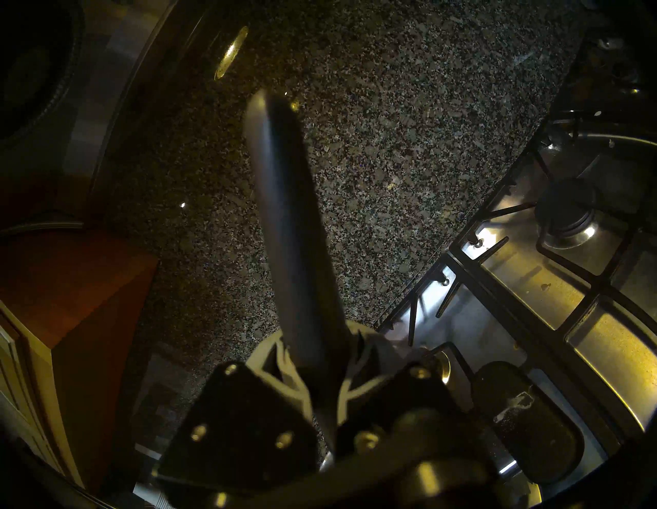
What's the camera depth reading for the point at (487, 66) in centimeters? Digits only.
Answer: 36.0
Quick check: how far is the point at (201, 267) from the point at (549, 122) in centimeters? Digits only.
Answer: 67.6
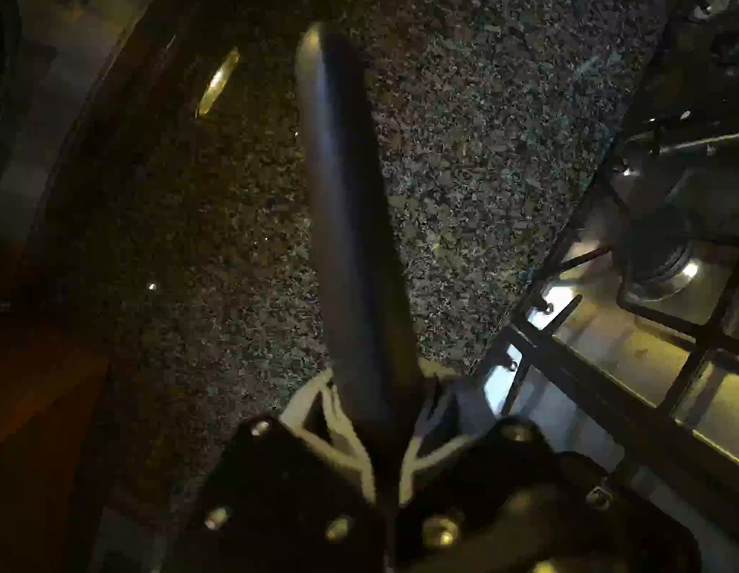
What's the camera depth reading for the point at (491, 132) in centimeters? Digits only.
Answer: 45.0
Quick check: how far is the point at (171, 276) from the point at (226, 407) in centimeters? Digits only.
Answer: 19.9
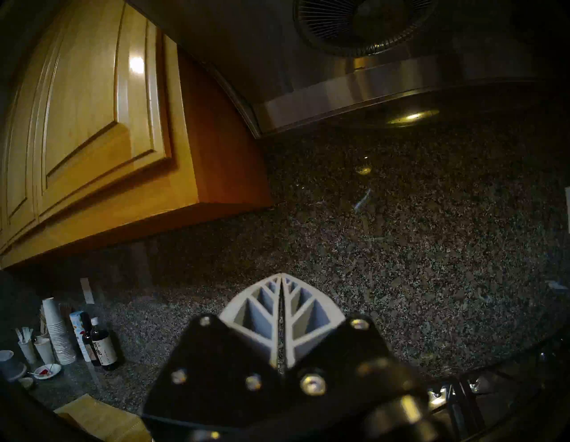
What's the camera depth reading for the point at (234, 49) in centimeters? Digits only.
Answer: 27.9
Quick check: how far is the point at (146, 36) from the point at (480, 135) in centimeters? Digits only.
Answer: 62.5
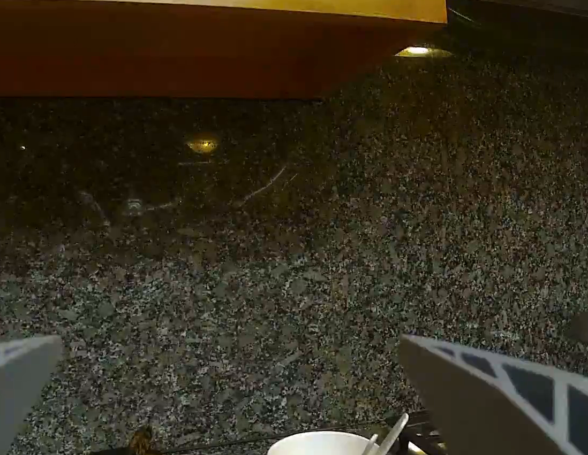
What's the camera depth reading for the point at (7, 226) in centimeters? Digits only.
Answer: 57.6
Quick check: how far is the point at (430, 2) from the point at (144, 308) in centimeters? Digits only.
Answer: 46.6
